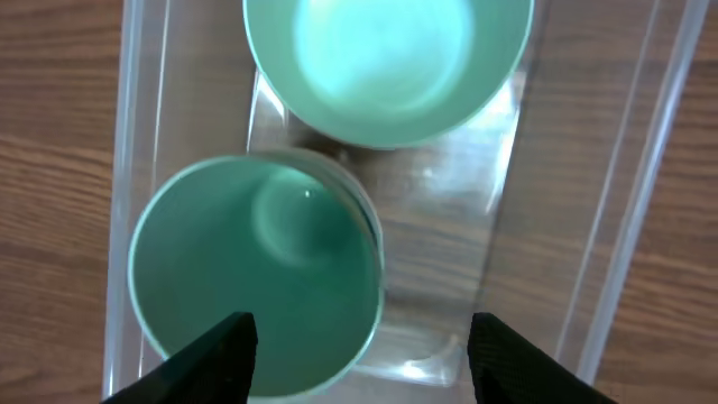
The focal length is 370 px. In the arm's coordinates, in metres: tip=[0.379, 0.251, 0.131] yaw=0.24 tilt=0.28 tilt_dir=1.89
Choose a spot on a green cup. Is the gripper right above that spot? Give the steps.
Green cup: at (385, 69)
Going straight down, the gripper lands at: (361, 224)
Gap right in the picture ~ 0.013 m
Gap up in the picture ~ 0.091 m
Picture right, in the arm's axes = (cos(yaw), sin(yaw)) = (cos(0.24), sin(0.24)) = (0.971, 0.238)
Picture up, in the arm's axes = (-sin(yaw), cos(yaw)) = (-0.238, 0.971)
Move = gap right * picture right + gap up * picture up = 0.013 * (0.971, 0.238) + 0.091 * (-0.238, 0.971) = (-0.009, 0.091) m
Target = tip + move = (0.379, 0.251) + (-0.009, 0.091) = (0.370, 0.342) m
Length of the move = sqrt((-0.009)**2 + 0.091**2) = 0.091 m
Lined up (within 0.02 m)? 0.091 >= 0.02, so no
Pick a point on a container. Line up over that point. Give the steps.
Container: at (512, 201)
Going straight down, the gripper lands at: (361, 224)
Gap right in the picture ~ 0.092 m
Gap up in the picture ~ 0.015 m
Picture right, in the arm's axes = (cos(yaw), sin(yaw)) = (cos(0.24), sin(0.24)) = (0.971, 0.238)
Picture up, in the arm's axes = (-sin(yaw), cos(yaw)) = (-0.238, 0.971)
Move = gap right * picture right + gap up * picture up = 0.092 * (0.971, 0.238) + 0.015 * (-0.238, 0.971) = (0.086, 0.036) m
Target = tip + move = (0.379, 0.251) + (0.086, 0.036) = (0.465, 0.287) m
Length of the move = sqrt(0.086**2 + 0.036**2) = 0.093 m
Already lined up (within 0.02 m)? 0.093 >= 0.02, so no
